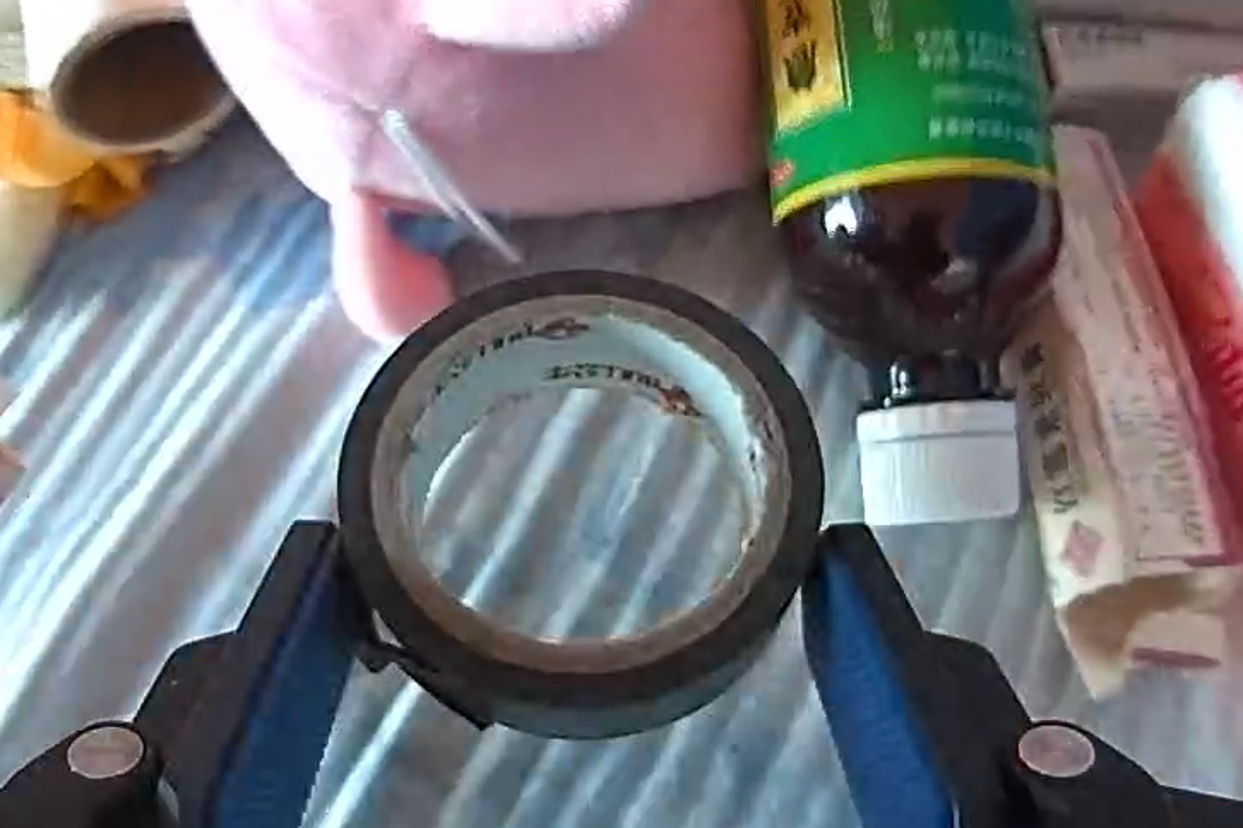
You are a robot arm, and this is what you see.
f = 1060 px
Does a 1 in opening suffice to grasp the black tape roll located at (531, 332) across its width? Reply YES or NO.
NO
Range to the pink pig plush located at (569, 86)? Answer in inches. Number only.
7.2
